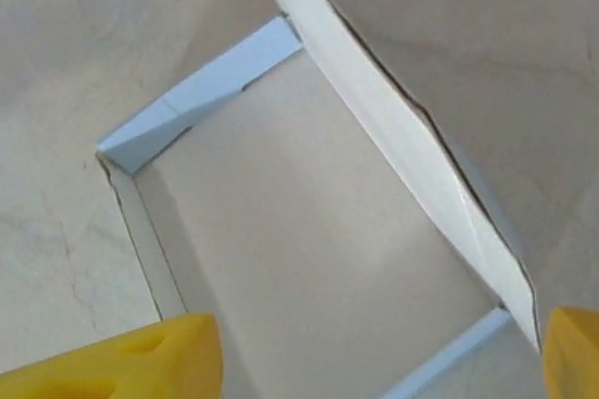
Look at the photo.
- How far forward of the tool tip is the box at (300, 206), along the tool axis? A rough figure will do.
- roughly 0.19 meters
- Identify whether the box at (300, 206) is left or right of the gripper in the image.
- left
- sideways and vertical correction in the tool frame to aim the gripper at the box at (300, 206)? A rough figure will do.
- 0.04 meters to the left / 0.10 meters down
